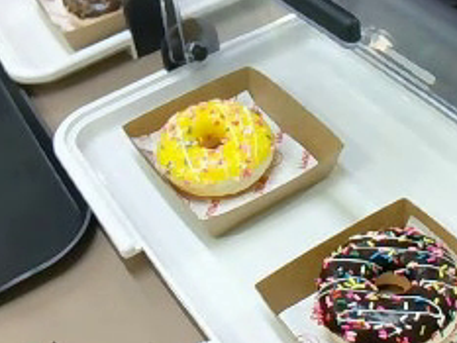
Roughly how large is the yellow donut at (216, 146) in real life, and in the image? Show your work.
Real span ≈ 9.3 cm
Edge pixels: (155, 148), (273, 148)
Span in pixels = 273 - 155 = 118 px
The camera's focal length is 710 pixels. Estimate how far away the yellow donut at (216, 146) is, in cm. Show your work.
Depth = focal length * real span / span in pixels = 710 * 9.3 / 118 = 56.0 cm
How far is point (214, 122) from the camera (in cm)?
56.6
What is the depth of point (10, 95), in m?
0.681
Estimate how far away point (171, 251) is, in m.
0.511
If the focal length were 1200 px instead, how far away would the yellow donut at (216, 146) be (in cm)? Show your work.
Depth = focal length * real span / span in pixels = 1200 * 9.3 / 118 = 94.6 cm
